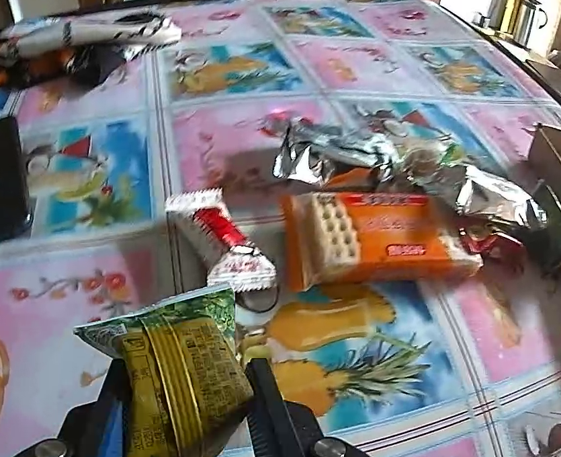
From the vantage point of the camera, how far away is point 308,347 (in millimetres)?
205

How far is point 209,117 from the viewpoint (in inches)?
13.17

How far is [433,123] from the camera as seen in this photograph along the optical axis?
0.369 meters

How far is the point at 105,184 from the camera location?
0.272 m

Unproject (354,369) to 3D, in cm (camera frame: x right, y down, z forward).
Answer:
(3.9, 6.9, 19.9)

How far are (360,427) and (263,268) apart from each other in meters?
0.097

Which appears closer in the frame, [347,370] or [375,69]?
[347,370]

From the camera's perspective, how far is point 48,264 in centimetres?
22.1

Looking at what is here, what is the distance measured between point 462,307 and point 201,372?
0.610 ft

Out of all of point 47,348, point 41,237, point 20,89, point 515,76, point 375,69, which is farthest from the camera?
point 515,76

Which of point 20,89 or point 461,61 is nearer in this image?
point 20,89

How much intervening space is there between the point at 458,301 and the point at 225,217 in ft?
0.493

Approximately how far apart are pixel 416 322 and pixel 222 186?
6.01 inches

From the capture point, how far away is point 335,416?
18.2cm

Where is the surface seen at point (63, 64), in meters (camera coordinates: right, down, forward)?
(-0.223, -0.183, 0.376)

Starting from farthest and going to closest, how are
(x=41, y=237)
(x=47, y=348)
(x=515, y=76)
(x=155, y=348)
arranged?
1. (x=515, y=76)
2. (x=41, y=237)
3. (x=47, y=348)
4. (x=155, y=348)

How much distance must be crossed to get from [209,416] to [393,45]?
0.523 metres

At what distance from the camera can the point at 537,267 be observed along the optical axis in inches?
10.36

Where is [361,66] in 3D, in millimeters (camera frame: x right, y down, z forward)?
(97, -179, 434)

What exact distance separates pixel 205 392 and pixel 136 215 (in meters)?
0.179

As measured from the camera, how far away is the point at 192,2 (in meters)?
0.567

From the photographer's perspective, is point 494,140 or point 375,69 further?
point 375,69

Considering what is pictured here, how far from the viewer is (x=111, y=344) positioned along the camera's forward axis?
0.102 m
